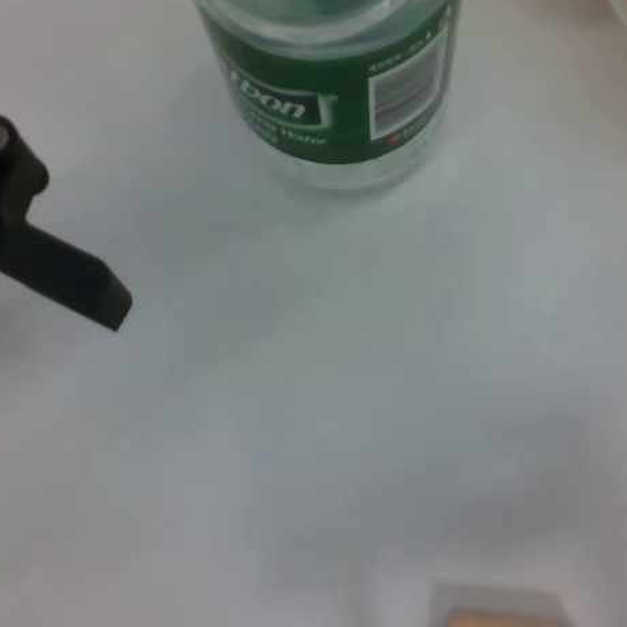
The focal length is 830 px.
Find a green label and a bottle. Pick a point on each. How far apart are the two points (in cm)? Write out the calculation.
Green label: at (348, 110), depth ≈ 18.3 cm
Bottle: at (333, 58), depth ≈ 16.3 cm
Gap across the image ≈ 0.6 cm
Depth gap = 18.3 - 16.3 = 2.0 cm
Straight-line distance = √(gap across the image² + depth gap²) = √(0.6² + 2.0²) = 2.1 cm
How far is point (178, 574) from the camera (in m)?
0.22
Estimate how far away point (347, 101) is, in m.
0.18
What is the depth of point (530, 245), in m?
0.24
